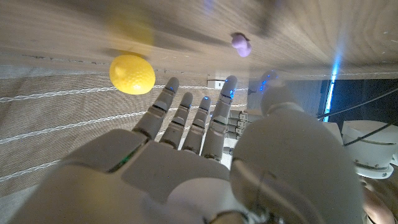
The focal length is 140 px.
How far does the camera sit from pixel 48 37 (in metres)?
0.15

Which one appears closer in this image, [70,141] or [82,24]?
[82,24]

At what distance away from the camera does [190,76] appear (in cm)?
61.9

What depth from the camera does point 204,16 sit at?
0.09 metres

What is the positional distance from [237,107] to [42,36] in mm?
922

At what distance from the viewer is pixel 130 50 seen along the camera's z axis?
0.19 m

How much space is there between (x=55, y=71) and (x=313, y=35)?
0.65 meters

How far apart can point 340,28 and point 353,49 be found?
8.1 centimetres

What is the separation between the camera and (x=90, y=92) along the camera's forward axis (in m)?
0.50

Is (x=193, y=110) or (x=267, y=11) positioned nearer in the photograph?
(x=267, y=11)

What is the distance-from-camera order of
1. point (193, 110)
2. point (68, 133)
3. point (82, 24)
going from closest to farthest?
1. point (82, 24)
2. point (68, 133)
3. point (193, 110)

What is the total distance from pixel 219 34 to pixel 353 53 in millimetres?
176

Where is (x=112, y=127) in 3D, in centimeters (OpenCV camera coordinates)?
(-35.5, 4.0, 55.5)

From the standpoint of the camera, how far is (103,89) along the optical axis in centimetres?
52.3

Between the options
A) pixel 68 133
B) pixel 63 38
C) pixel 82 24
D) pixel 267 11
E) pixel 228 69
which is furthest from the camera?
pixel 68 133

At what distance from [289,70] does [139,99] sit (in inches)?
21.69

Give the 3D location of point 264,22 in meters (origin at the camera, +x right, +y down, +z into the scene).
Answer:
(0.046, -0.063, 0.100)

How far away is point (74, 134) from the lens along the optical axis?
0.49 metres

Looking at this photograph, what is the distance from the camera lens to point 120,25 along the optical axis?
0.11 meters

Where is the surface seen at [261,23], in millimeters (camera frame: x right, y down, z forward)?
(44, -63, 102)

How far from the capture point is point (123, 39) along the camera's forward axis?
0.15m

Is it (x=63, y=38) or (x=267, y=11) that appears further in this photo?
(x=63, y=38)

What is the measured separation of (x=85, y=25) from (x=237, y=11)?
123mm
